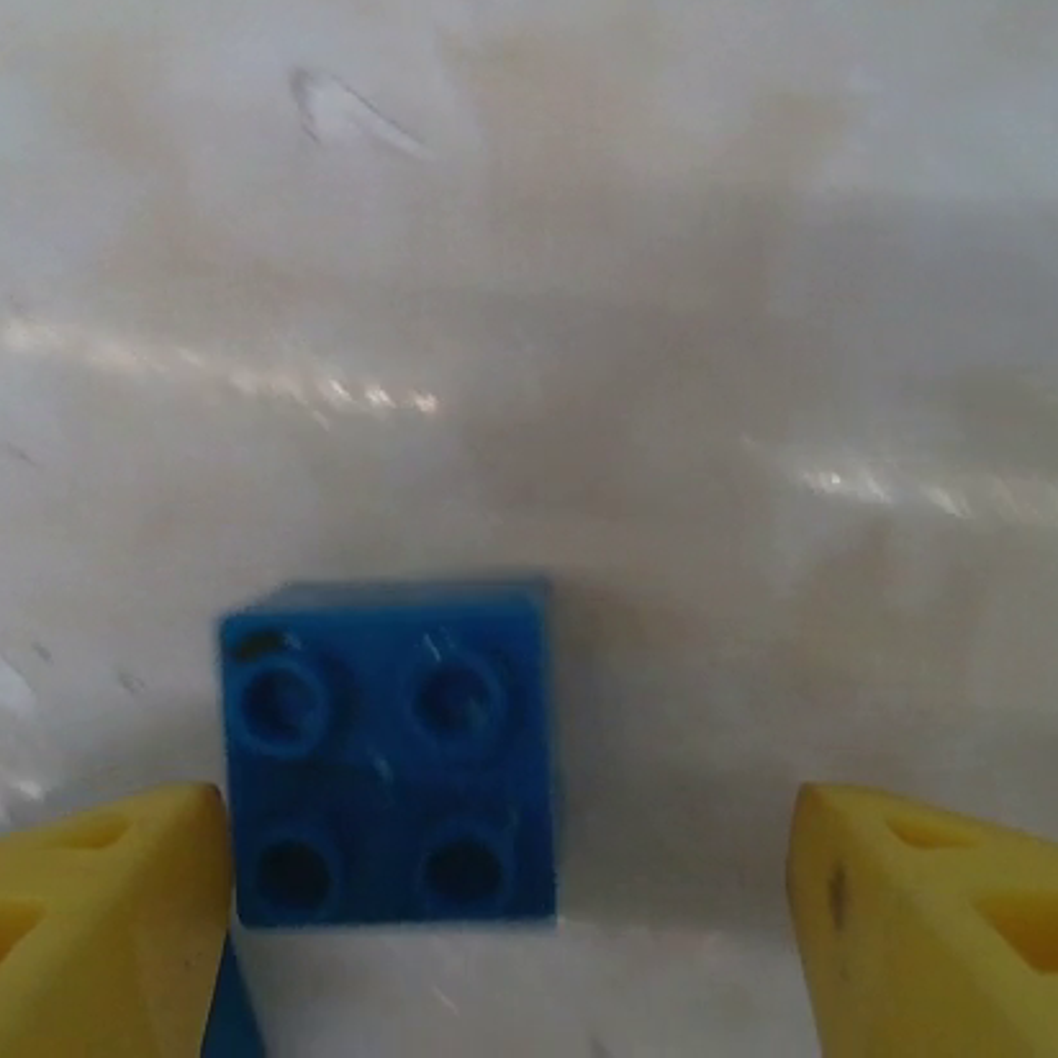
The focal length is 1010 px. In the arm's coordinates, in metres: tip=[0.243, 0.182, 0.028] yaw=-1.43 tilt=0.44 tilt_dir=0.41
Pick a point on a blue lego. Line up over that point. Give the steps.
Blue lego: at (386, 704)
Going straight down, the gripper lands at: (510, 834)
Gap right in the picture ≈ -0.011 m
Gap up in the picture ≈ 0.012 m
Picture right, in the arm's axes = (cos(yaw), sin(yaw)) = (cos(-1.43), sin(-1.43)) = (0.140, -0.990)
Picture up, in the arm's axes = (-sin(yaw), cos(yaw)) = (0.990, 0.140)
Move = gap right × picture right + gap up × picture up = -0.011 × (0.140, -0.990) + 0.012 × (0.990, 0.140) = (0.010, 0.013) m
Goal = tip + move = (0.243, 0.182) + (0.010, 0.013) = (0.253, 0.195) m
Distance to move = √(0.010² + 0.013²) = 0.016 m
Lined up before moving (within 0.02 m)? 0.016 < 0.02, so yes
